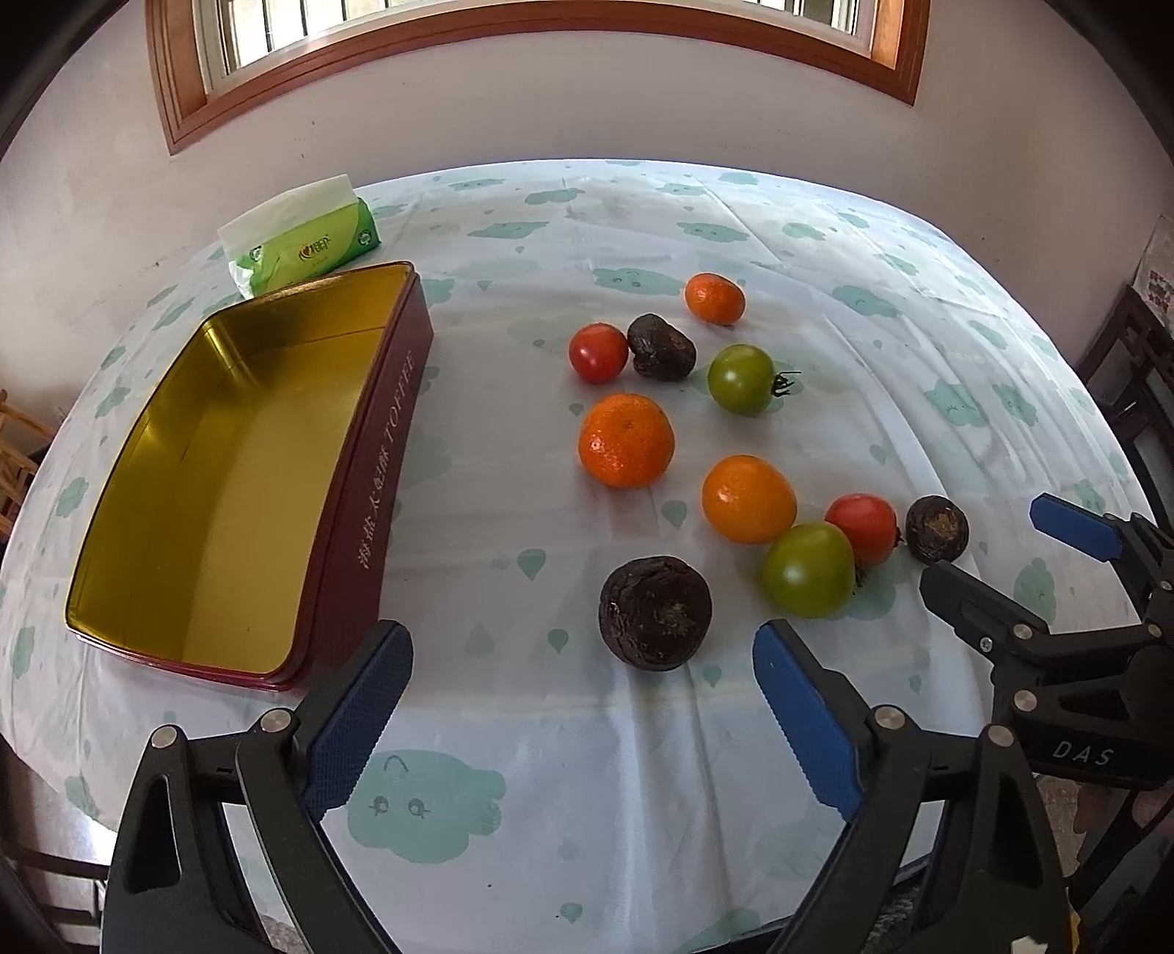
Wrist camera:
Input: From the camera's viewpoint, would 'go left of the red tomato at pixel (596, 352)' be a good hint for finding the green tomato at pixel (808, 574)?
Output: no
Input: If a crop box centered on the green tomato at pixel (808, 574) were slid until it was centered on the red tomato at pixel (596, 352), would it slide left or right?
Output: left
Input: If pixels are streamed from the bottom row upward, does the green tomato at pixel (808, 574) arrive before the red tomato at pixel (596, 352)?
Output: yes
